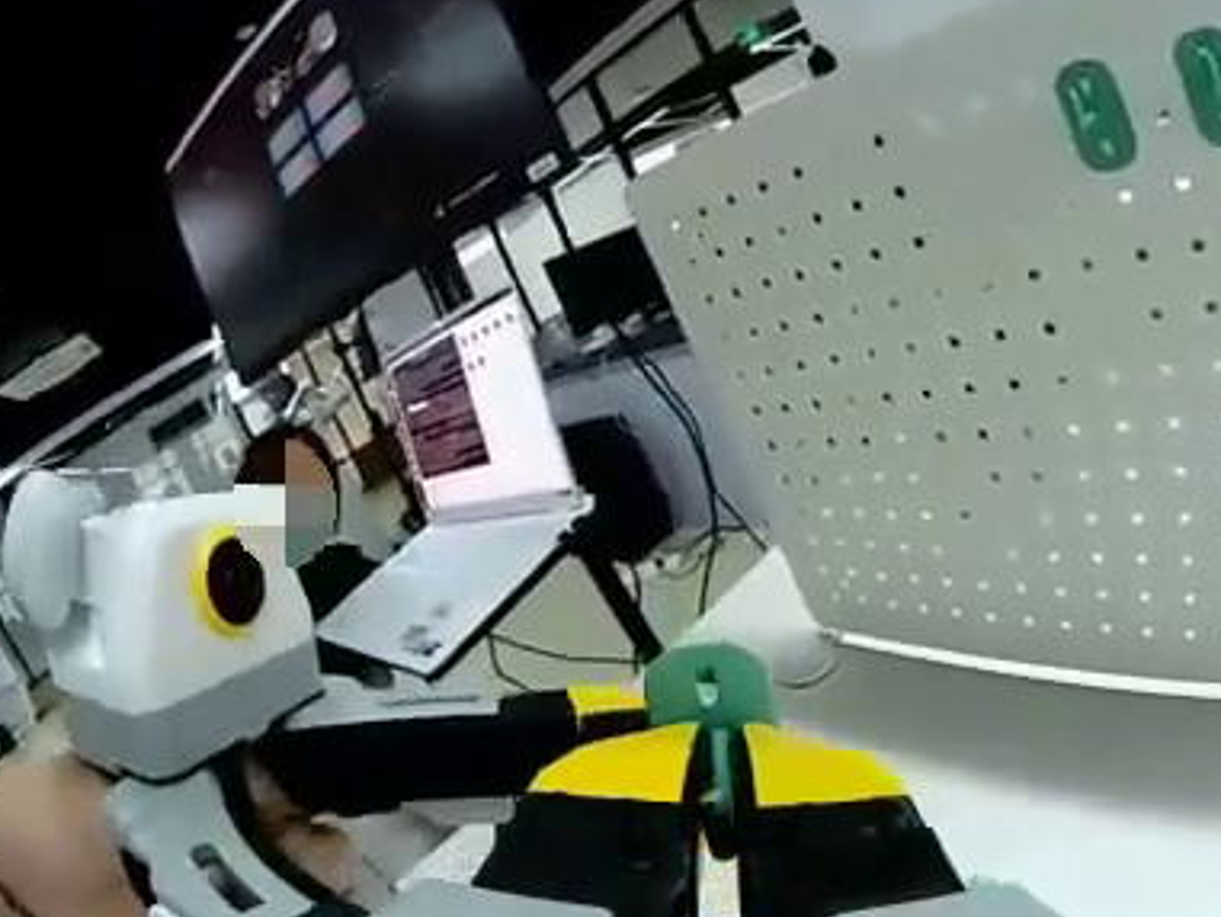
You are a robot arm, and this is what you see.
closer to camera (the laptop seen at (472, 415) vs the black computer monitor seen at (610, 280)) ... the laptop
